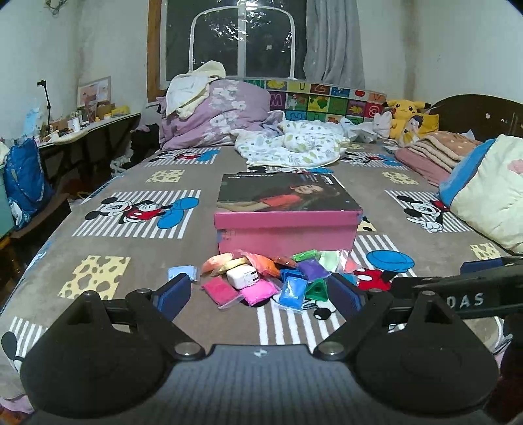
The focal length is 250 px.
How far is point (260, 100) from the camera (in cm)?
147.3
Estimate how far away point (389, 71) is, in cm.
160.7
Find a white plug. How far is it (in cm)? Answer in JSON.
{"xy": [244, 276], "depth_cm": 39.6}
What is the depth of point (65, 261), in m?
0.428
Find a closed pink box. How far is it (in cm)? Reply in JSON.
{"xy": [288, 230], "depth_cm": 44.2}
